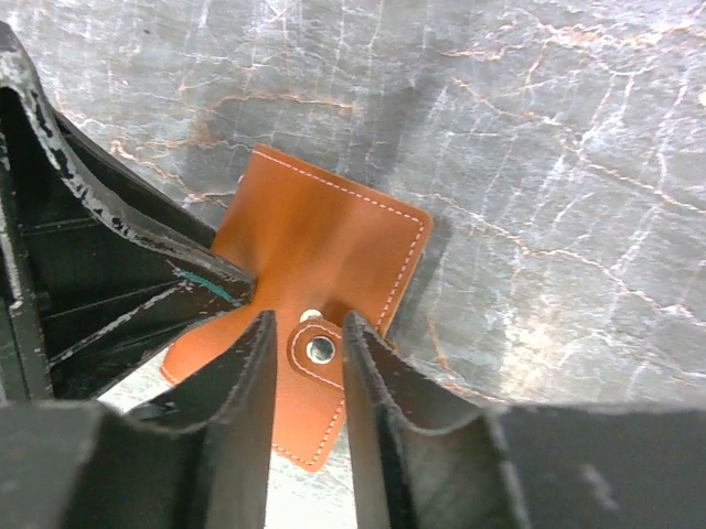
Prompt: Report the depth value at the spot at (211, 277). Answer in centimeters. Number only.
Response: 15.6

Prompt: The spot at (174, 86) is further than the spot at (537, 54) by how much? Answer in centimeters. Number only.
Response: 3.5

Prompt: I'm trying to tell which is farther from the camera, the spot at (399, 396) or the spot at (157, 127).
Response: spot at (157, 127)

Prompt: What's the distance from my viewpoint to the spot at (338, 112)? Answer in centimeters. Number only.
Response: 18.7

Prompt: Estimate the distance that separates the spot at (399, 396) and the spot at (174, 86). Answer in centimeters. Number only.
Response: 18.1

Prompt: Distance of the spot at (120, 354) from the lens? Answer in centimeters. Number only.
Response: 14.5

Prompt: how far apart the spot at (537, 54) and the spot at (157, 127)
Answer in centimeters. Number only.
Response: 15.7

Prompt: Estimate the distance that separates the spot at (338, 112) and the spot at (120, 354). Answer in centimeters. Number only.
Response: 11.9

